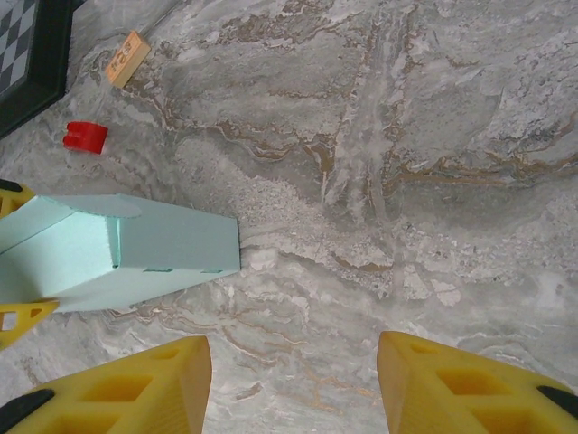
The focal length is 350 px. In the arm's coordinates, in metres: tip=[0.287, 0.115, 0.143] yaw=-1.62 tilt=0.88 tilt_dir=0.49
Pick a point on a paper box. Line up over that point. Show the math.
Paper box: pixel (117, 250)
Spot straight below the gripper: (413, 331)
Error right in the picture ≈ -0.121 m
Error up in the picture ≈ 0.045 m
Picture right, in the arm's axes = (cos(yaw), sin(yaw)) = (cos(-1.62), sin(-1.62)) = (-0.049, -0.999)
Picture up, in the arm's axes = (-sin(yaw), cos(yaw)) = (0.999, -0.049)
Move = error right × picture right + error up × picture up = -0.121 × (-0.049, -0.999) + 0.045 × (0.999, -0.049) = (0.051, 0.119) m
Goal = tip + move = (0.287, 0.115) + (0.051, 0.119) = (0.338, 0.234) m
Length of the move = √(0.051² + 0.119²) = 0.129 m
Already lined up (within 0.02 m)? 0.129 ≥ 0.02, so no
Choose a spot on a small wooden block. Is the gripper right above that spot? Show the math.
Small wooden block: pixel (135, 49)
Spot straight below the gripper: (413, 331)
Error right in the picture ≈ -0.255 m
Error up in the picture ≈ 0.295 m
Picture right, in the arm's axes = (cos(yaw), sin(yaw)) = (cos(-1.62), sin(-1.62)) = (-0.049, -0.999)
Picture up, in the arm's axes = (-sin(yaw), cos(yaw)) = (0.999, -0.049)
Move = error right × picture right + error up × picture up = -0.255 × (-0.049, -0.999) + 0.295 × (0.999, -0.049) = (0.307, 0.240) m
Goal = tip + move = (0.287, 0.115) + (0.307, 0.240) = (0.594, 0.355) m
Length of the move = √(0.307² + 0.240²) = 0.390 m
Lined up (within 0.02 m)? 0.390 ≥ 0.02, so no
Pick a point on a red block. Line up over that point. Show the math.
Red block: pixel (85, 136)
Spot straight below the gripper: (413, 331)
Error right in the picture ≈ -0.331 m
Error up in the picture ≈ 0.212 m
Picture right, in the arm's axes = (cos(yaw), sin(yaw)) = (cos(-1.62), sin(-1.62)) = (-0.049, -0.999)
Picture up, in the arm's axes = (-sin(yaw), cos(yaw)) = (0.999, -0.049)
Move = error right × picture right + error up × picture up = -0.331 × (-0.049, -0.999) + 0.212 × (0.999, -0.049) = (0.228, 0.320) m
Goal = tip + move = (0.287, 0.115) + (0.228, 0.320) = (0.515, 0.435) m
Length of the move = √(0.228² + 0.320²) = 0.393 m
Already lined up (within 0.02 m)? 0.393 ≥ 0.02, so no
